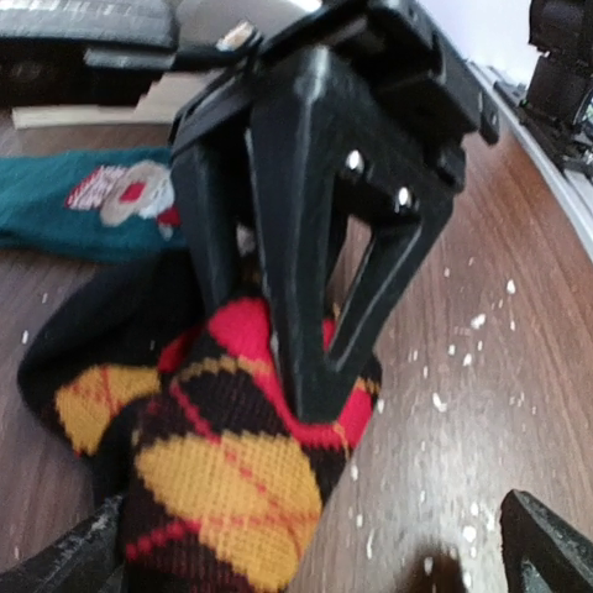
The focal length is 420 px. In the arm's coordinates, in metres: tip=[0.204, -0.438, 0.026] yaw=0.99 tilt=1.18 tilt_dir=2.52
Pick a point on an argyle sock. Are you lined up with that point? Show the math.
Argyle sock: at (232, 482)
Going straight down, the gripper lands at: (324, 520)
Gap right in the picture ≈ -0.019 m
Gap up in the picture ≈ 0.000 m
Picture right, in the arm's axes = (cos(yaw), sin(yaw)) = (cos(0.99), sin(0.99)) = (0.549, 0.836)
Picture up, in the arm's axes = (-sin(yaw), cos(yaw)) = (-0.836, 0.549)
Move = gap right · picture right + gap up · picture up = -0.019 · (0.549, 0.836) + 0.000 · (-0.836, 0.549) = (-0.010, -0.016) m
Goal = tip + move = (0.204, -0.438) + (-0.010, -0.016) = (0.194, -0.454) m
Length of the move = √((-0.010)² + (-0.016)²) = 0.019 m
Lined up (within 0.02 m)? 0.019 < 0.02, so yes
